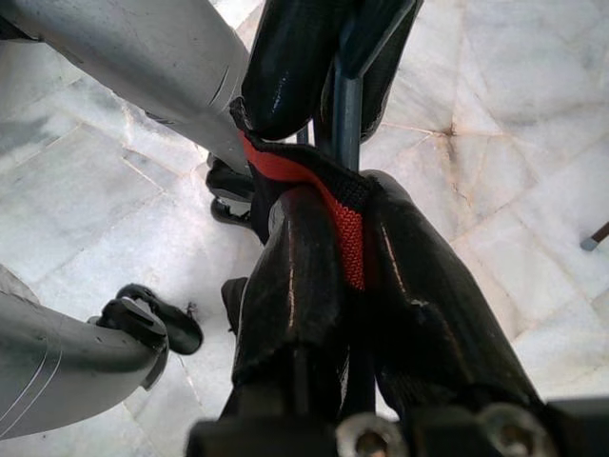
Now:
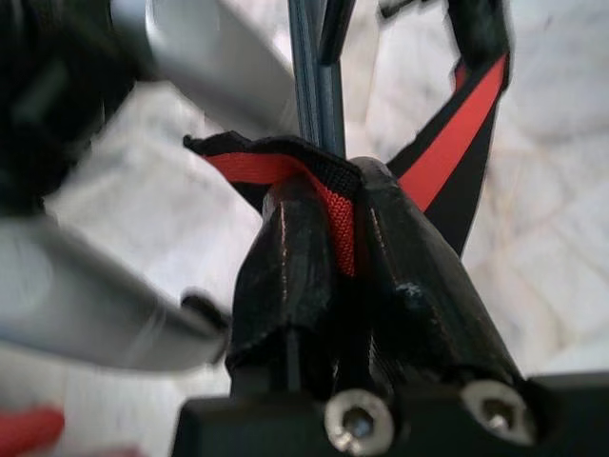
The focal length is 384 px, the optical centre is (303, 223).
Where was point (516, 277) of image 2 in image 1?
[477, 265]
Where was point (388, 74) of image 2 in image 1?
hidden
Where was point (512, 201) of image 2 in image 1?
[475, 186]
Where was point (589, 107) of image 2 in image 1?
[553, 89]
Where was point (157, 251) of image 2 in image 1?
[88, 238]
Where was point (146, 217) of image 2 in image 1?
[73, 198]
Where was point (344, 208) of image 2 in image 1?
moved
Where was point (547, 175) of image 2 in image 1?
[511, 160]
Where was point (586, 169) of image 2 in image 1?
[548, 155]
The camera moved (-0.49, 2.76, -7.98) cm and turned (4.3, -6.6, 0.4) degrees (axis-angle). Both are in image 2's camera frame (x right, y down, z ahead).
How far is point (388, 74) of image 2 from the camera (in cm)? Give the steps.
Match in image 1: hidden, so can't triangulate
Estimated depth ≈ 103.6 cm
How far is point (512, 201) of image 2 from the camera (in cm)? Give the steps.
Match in image 1: (475, 186)
Lens distortion: small
Without the rotation = (475, 186) rotated by (-4.3, 6.6, -0.4) degrees = (530, 212)
Disparity in x = 530 − 512 = 18 px
Pixels from centre = 530 − 303 = 227 px
Depth = (focal length × move right − pixels from centre × move ahead) ÷ disparity = (384 × (-0.49) − 227 × (-7.98)) ÷ 18 = (-188.16 − (-1811.46)) ÷ 18 = 1623.3 ÷ 18 = 90.2 cm
